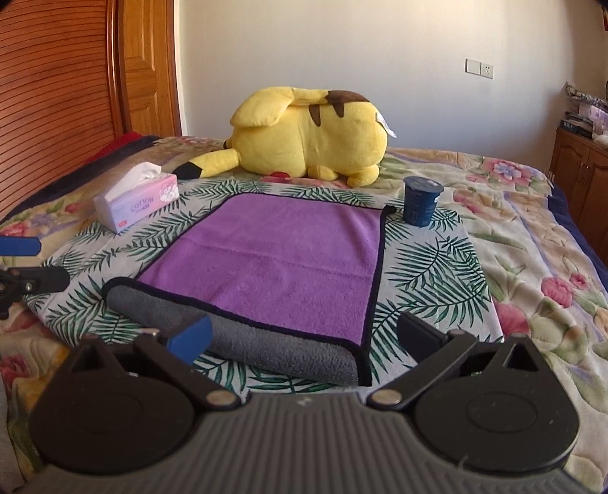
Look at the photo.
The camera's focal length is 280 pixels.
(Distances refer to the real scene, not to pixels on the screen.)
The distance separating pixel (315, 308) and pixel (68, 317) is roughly 0.293 m.
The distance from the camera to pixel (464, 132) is 1.298 m.
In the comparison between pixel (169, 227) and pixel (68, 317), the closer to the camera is pixel (68, 317).
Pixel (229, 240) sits 0.374 m from the camera.
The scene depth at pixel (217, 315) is 0.249 m.
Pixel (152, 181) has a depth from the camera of 0.448 m.
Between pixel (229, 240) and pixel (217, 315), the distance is 0.146 m.
